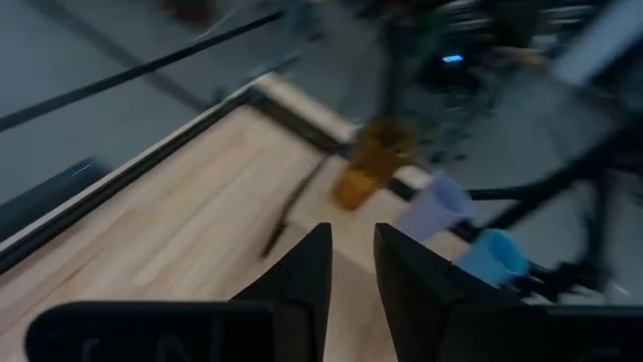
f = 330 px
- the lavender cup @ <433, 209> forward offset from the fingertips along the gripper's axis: 37.9 cm
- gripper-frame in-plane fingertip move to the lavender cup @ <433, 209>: right: 16.4 cm / down: 16.1 cm
